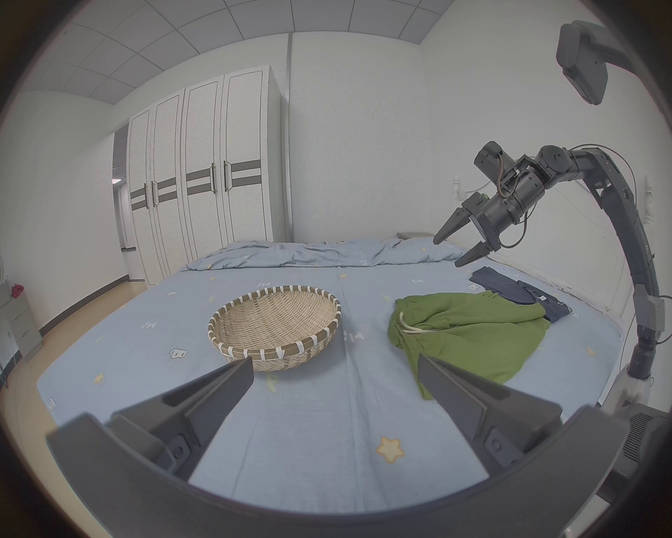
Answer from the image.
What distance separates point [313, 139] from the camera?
1.581 metres

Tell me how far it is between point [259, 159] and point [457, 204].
1.634 metres

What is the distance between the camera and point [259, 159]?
1.164 metres

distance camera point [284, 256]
0.910 metres

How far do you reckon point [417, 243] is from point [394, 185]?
1.057 metres

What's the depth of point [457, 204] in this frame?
1.319 metres

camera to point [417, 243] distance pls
1.036 metres

